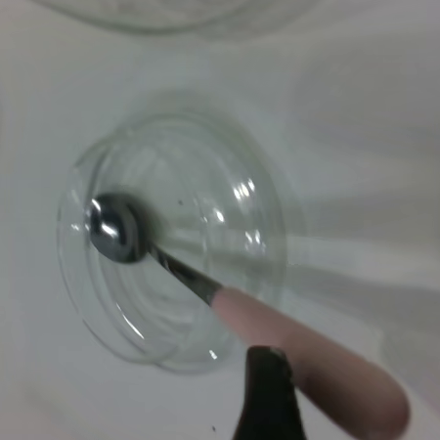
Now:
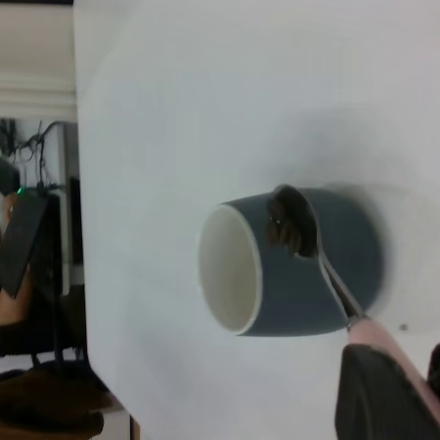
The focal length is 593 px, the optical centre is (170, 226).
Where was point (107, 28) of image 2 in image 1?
out of view
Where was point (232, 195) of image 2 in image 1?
out of view
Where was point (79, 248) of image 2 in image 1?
out of view
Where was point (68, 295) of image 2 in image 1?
out of view
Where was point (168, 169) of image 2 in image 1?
out of view
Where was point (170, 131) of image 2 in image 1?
out of view
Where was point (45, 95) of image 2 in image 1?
out of view
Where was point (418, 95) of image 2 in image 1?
out of view
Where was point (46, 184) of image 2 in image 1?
out of view
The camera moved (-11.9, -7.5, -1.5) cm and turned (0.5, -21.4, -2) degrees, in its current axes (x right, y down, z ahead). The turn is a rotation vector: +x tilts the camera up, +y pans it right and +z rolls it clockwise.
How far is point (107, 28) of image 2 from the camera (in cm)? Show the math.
In image 1: out of view, so can't triangulate
Depth ~ 76.8 cm
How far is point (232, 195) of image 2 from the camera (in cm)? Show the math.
In image 1: out of view, so can't triangulate
Depth ~ 51.3 cm
